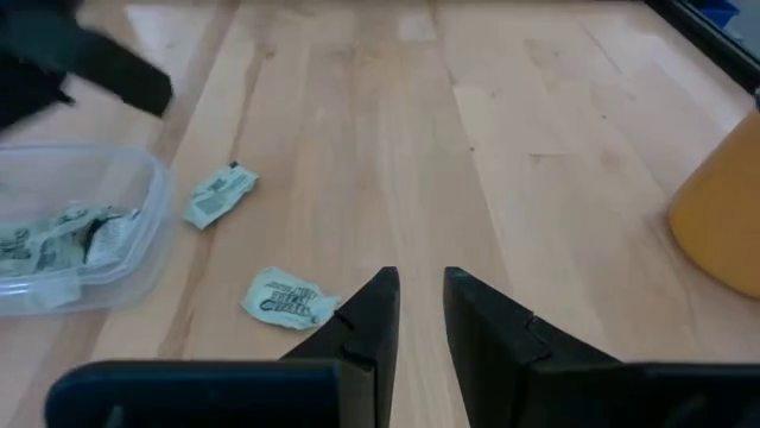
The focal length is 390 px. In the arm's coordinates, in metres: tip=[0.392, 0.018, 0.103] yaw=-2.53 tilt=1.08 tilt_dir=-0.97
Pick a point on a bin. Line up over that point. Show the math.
Bin: at (145, 244)
Where the gripper would land: (400, 398)
Error right in the picture ≈ -0.158 m
Error up in the picture ≈ 0.088 m
Picture right, in the arm's axes = (cos(yaw), sin(yaw)) = (cos(-2.53), sin(-2.53)) = (-0.819, -0.574)
Picture up, in the arm's axes = (-sin(yaw), cos(yaw)) = (0.574, -0.819)
Move = error right × picture right + error up × picture up = -0.158 × (-0.819, -0.574) + 0.088 × (0.574, -0.819) = (0.180, 0.019) m
Goal = tip + move = (0.392, 0.018) + (0.180, 0.019) = (0.572, 0.037) m
Distance to move = √(0.180² + 0.019²) = 0.181 m
Lined up before moving (within 0.02 m)? 0.181 ≥ 0.02, so no
